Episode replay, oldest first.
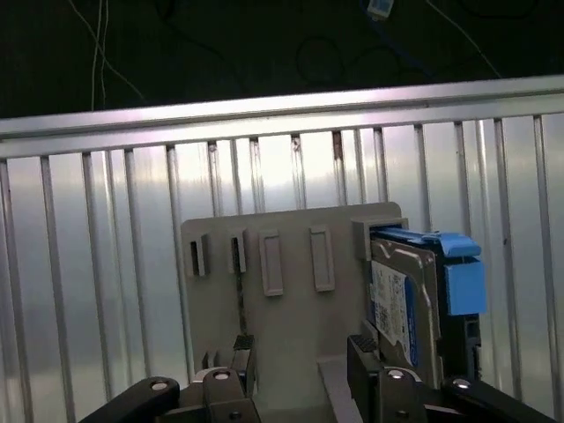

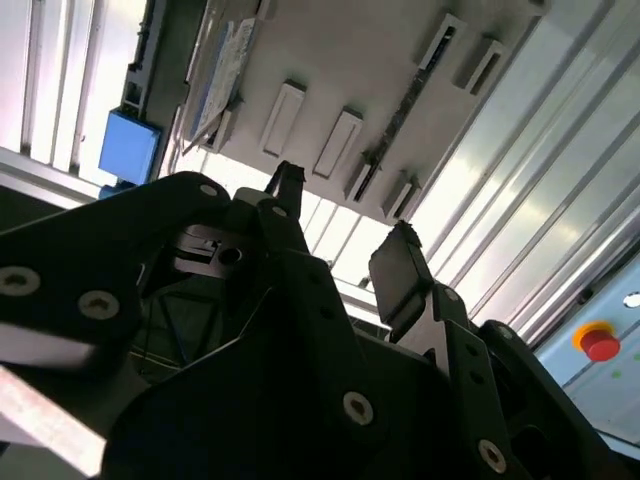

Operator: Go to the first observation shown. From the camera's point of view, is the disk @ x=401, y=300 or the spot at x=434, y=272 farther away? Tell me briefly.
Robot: Probably the disk @ x=401, y=300.
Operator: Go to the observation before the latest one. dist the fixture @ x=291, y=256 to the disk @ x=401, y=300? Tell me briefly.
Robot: Roughly 11.9 centimetres.
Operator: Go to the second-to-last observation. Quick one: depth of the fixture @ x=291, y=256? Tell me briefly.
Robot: Roughly 32.7 centimetres.
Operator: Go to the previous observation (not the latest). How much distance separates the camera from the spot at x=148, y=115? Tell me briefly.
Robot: Close to 33.1 centimetres.
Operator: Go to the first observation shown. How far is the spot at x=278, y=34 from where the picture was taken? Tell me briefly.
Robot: I'd estimate 115.5 centimetres.
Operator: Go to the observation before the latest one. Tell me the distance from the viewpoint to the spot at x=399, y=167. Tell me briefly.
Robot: Maybe 33.8 centimetres.
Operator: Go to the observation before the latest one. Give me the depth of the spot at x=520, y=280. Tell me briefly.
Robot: Its depth is about 34.1 centimetres.
